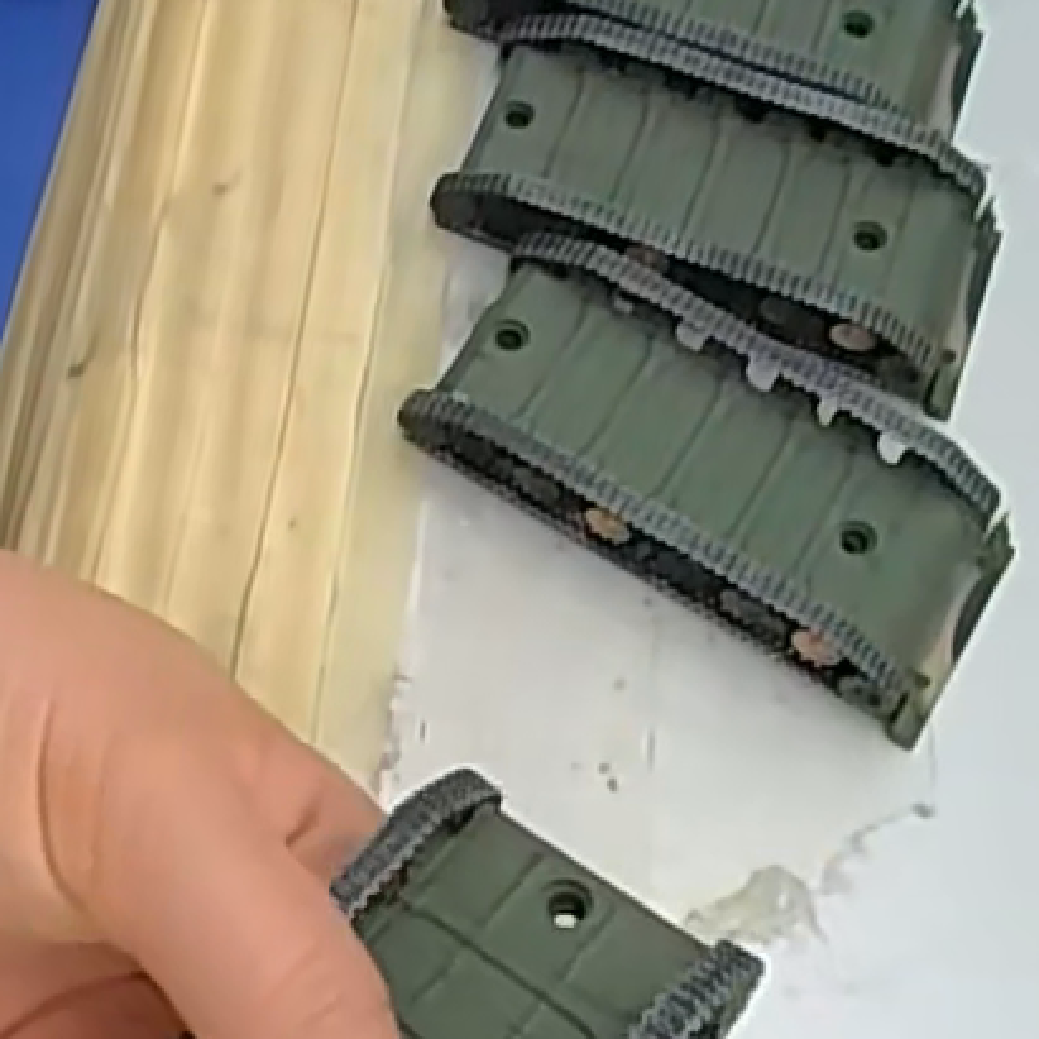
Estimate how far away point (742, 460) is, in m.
0.251
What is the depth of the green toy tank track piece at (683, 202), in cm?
27.9
